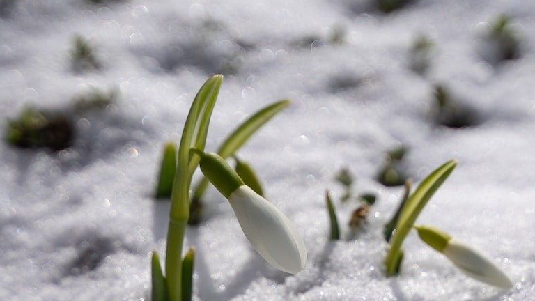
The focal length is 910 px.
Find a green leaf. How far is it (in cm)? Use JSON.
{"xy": [413, 212], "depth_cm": 28.2}
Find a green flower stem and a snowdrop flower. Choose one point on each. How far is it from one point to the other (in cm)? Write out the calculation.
Green flower stem: at (183, 189), depth ≈ 26.0 cm
Snowdrop flower: at (256, 217), depth ≈ 24.1 cm
Gap in the image plane ≈ 2.4 cm
Depth gap = 26.0 - 24.1 = 1.9 cm
Distance = √(gap in the image plane² + depth gap²) = √(2.4² + 1.9²) = 3.1 cm
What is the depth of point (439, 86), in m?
0.363
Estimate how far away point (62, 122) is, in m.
0.347
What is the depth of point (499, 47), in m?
0.384
